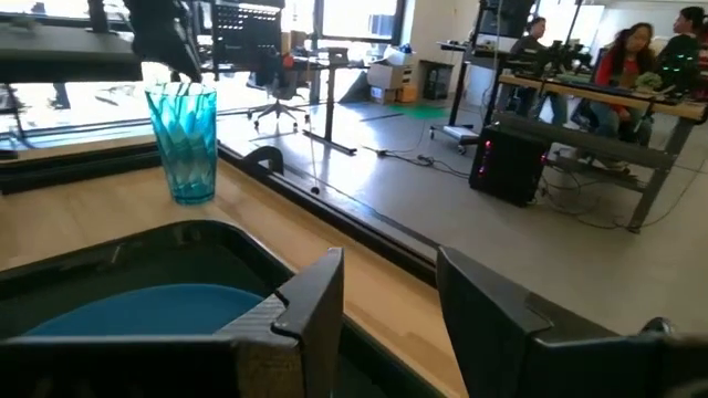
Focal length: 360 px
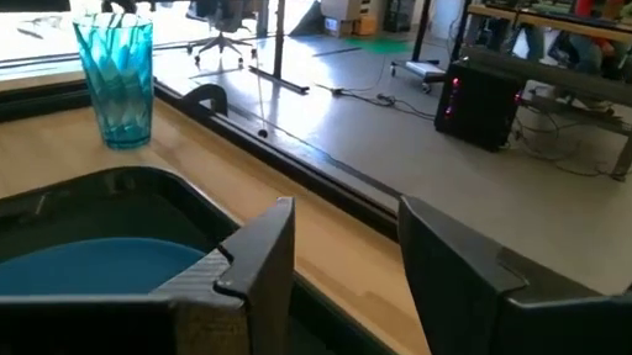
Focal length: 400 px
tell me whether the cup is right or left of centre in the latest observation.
left
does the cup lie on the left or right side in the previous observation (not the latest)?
left
